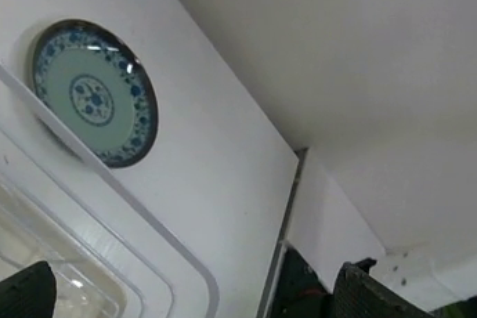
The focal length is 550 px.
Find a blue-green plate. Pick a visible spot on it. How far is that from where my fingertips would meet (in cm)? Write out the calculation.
Where the fingertips would meet: pixel (190, 271), depth ≈ 14.9 cm
Blue-green plate: pixel (89, 78), depth ≈ 53.3 cm
Ahead = object depth - fingertip depth = 53.3 - 14.9 = 38.4 cm
Right of the fingertips ≈ -11.5 cm
Down from the fingertips ≈ -14.7 cm
Total distance = sqrt(ahead^2 + right^2 + down^2) = sqrt(38.4^2 + (-11.5)^2 + (-14.7)^2) = 42.7 cm
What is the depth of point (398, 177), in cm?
85.0
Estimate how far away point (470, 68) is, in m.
0.683
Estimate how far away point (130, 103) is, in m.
0.567
